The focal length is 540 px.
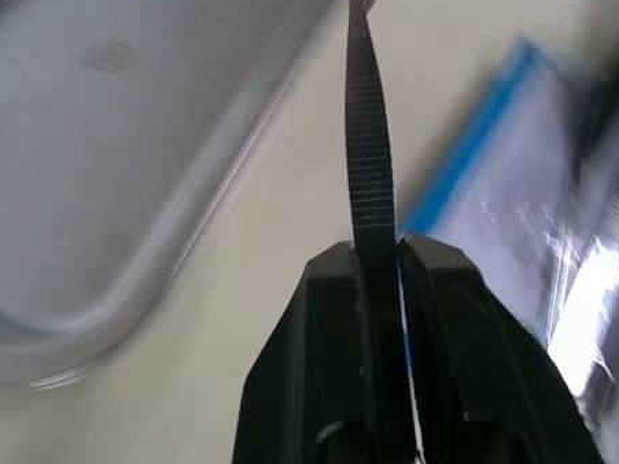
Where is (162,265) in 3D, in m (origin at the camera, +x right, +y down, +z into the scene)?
(-0.057, 0.013, 0.211)

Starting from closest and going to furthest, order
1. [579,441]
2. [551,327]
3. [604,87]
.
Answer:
[579,441] → [551,327] → [604,87]

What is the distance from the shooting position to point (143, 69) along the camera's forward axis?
0.259m

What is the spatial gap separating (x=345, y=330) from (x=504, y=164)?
176 mm

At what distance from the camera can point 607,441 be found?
0.564ft

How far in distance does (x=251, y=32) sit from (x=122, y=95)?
0.231 ft

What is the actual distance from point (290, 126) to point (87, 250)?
98 mm

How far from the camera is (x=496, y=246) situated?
20.3 cm

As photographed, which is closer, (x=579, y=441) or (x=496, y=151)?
(x=579, y=441)

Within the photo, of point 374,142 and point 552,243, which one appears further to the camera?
point 552,243

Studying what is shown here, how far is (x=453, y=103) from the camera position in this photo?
9.52 inches

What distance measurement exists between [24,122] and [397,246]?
0.224 meters

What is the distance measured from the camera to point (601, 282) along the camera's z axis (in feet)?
0.646

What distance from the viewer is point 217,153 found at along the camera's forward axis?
0.234 metres

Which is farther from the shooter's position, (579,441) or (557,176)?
(557,176)

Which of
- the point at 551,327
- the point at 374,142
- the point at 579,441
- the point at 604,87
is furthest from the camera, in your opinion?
the point at 604,87

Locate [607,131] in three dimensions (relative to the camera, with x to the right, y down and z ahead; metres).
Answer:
(0.130, -0.044, 0.228)

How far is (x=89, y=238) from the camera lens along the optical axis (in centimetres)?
21.8

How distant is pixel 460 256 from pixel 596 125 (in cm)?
18.7

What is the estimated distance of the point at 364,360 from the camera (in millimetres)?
64

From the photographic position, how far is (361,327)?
68 millimetres

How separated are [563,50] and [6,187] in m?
0.264

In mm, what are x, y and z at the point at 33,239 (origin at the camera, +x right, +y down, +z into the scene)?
(-111, 3, 220)
